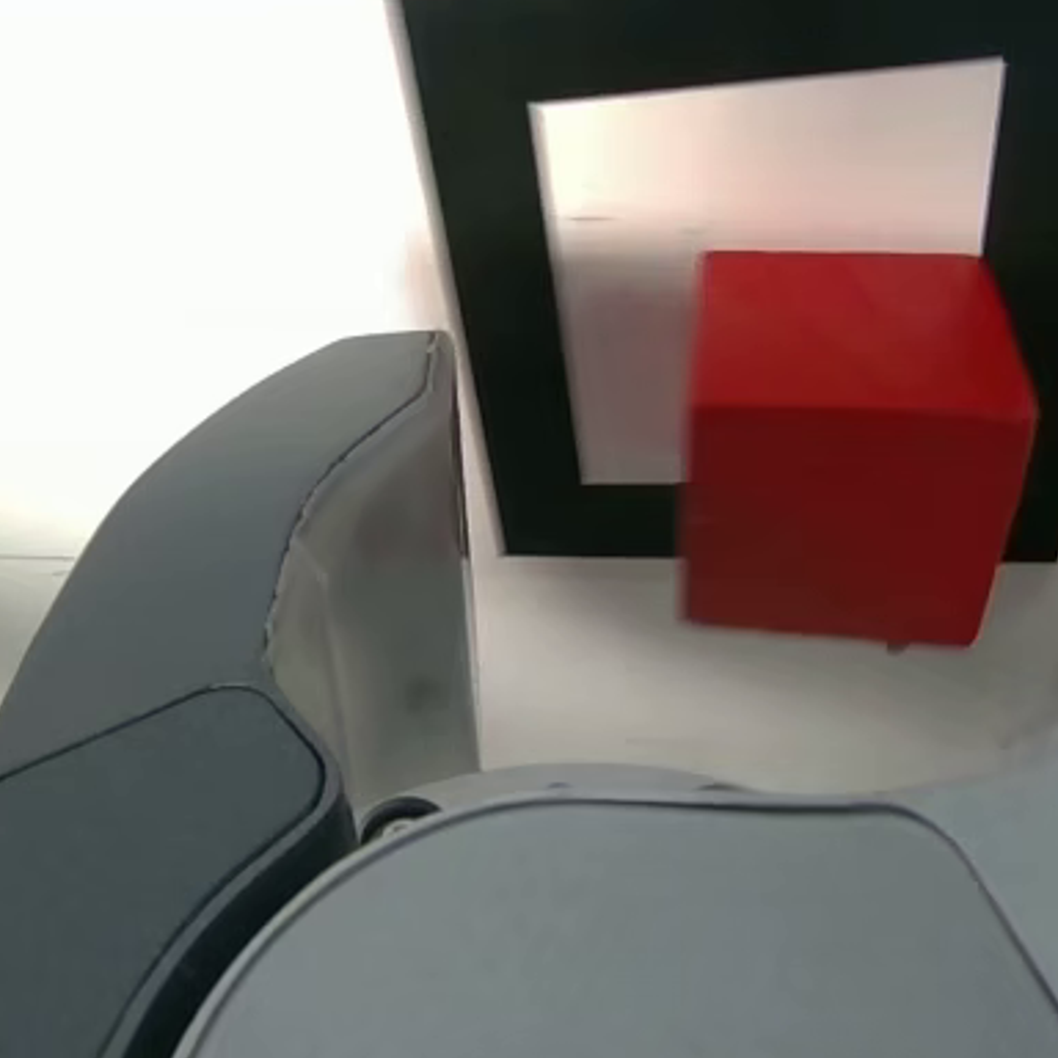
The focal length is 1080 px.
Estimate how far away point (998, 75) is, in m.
0.14
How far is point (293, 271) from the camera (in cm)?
18.0
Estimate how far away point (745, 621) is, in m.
0.15
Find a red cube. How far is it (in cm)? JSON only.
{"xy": [847, 455], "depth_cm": 13.1}
